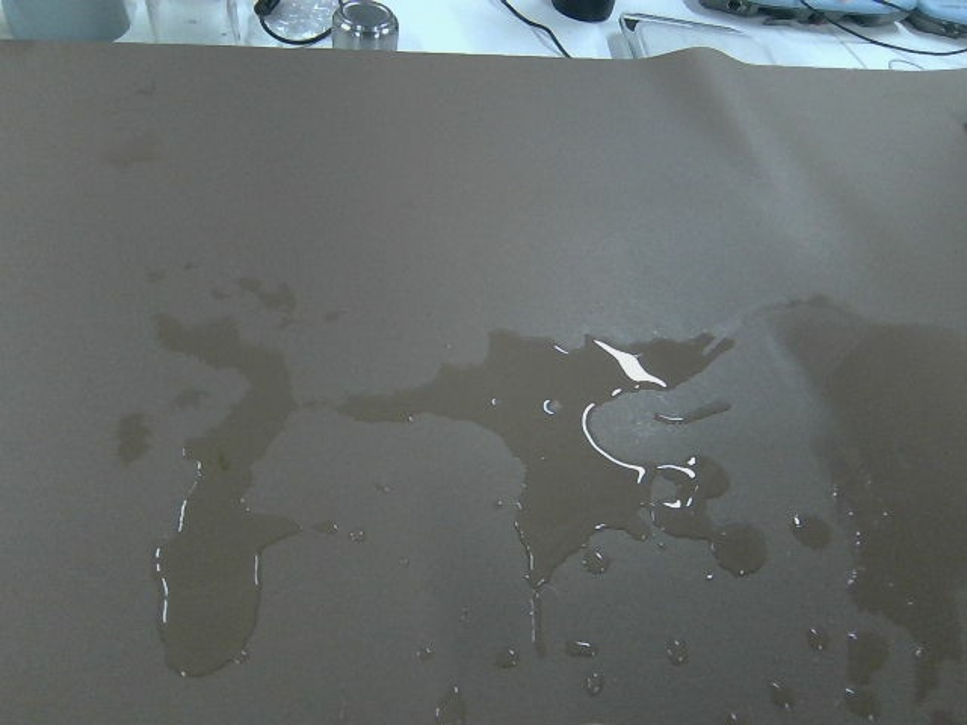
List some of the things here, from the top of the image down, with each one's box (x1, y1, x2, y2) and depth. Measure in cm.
clear plastic container: [621, 14, 774, 65]; 70.0 cm
water puddle: [777, 299, 967, 699]; 33.3 cm
water puddle: [153, 316, 299, 677]; 24.8 cm
water puddle: [340, 331, 766, 589]; 31.9 cm
water puddle: [116, 414, 151, 465]; 27.6 cm
water puddle: [790, 514, 831, 550]; 30.0 cm
water puddle: [848, 631, 888, 684]; 27.1 cm
water puddle: [665, 637, 689, 666]; 25.9 cm
water puddle: [494, 648, 520, 669]; 24.7 cm
water puddle: [585, 672, 604, 696]; 24.7 cm
water puddle: [769, 681, 796, 711]; 25.5 cm

